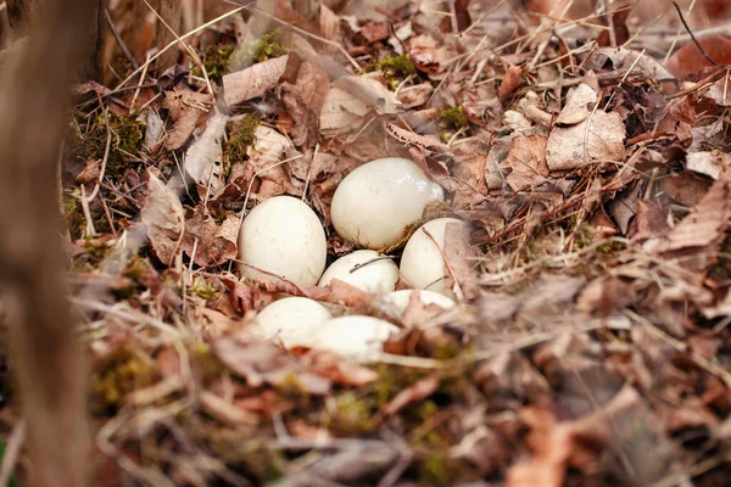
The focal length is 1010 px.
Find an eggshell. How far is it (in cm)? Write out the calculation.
Position in the image: (381, 201)
Endpoints: (333, 225), (428, 178)
Apparent size = √((428 − 333)² + (225 − 178)²) = 106 px
True size ≈ 6.1 cm
Depth = focal length × true size ÷ apparent size = 1010 × 6.1 ÷ 106 = 58.1 cm
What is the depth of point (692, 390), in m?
0.448
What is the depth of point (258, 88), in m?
0.622
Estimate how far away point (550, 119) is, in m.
0.600
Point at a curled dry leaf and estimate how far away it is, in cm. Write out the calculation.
Position in the image: (267, 365)
Endpoints: (212, 345), (329, 390)
Apparent size = √((329 − 212)² + (390 − 345)²) = 125 px
True size ≈ 5.5 cm
Depth = focal length × true size ÷ apparent size = 1010 × 5.5 ÷ 125 = 44.4 cm
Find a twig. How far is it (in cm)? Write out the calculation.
Position in the image: (120, 39)
Endpoints: (104, 7), (135, 68)
Apparent size = √((135 − 104)² + (68 − 7)²) = 68 px
True size ≈ 4.2 cm
Depth = focal length × true size ÷ apparent size = 1010 × 4.2 ÷ 68 = 62.4 cm
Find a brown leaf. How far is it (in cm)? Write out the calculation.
Position in the image: (162, 218)
Endpoints: (151, 171), (168, 263)
Apparent size = √((168 − 151)² + (263 − 171)²) = 94 px
True size ≈ 5.2 cm
Depth = focal length × true size ÷ apparent size = 1010 × 5.2 ÷ 94 = 55.9 cm
